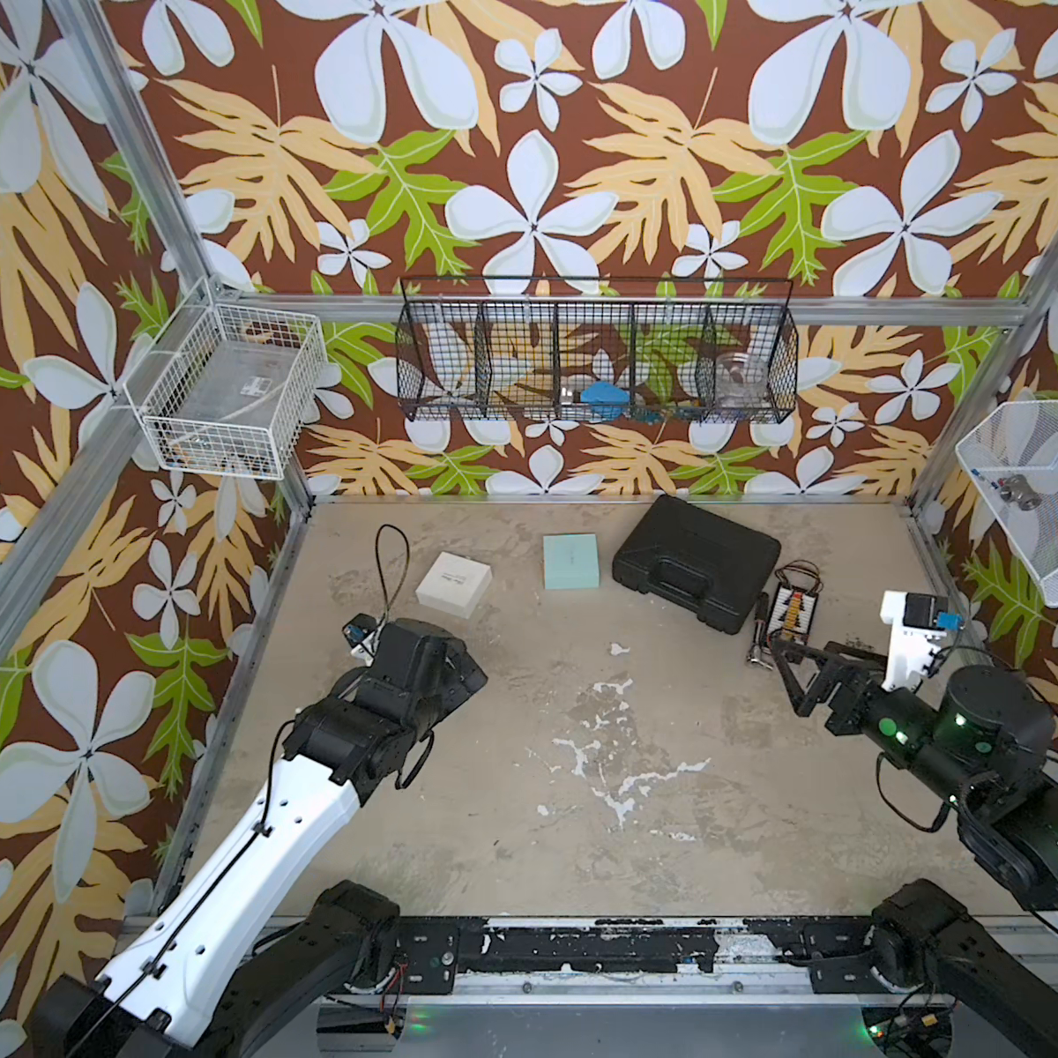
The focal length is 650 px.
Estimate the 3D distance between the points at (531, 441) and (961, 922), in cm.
91.4
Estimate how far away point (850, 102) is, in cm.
76.1
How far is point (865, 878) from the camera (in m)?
0.823
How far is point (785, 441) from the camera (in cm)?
117.6
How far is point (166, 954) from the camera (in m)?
0.409
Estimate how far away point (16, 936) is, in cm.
62.4
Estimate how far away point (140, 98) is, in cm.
76.1
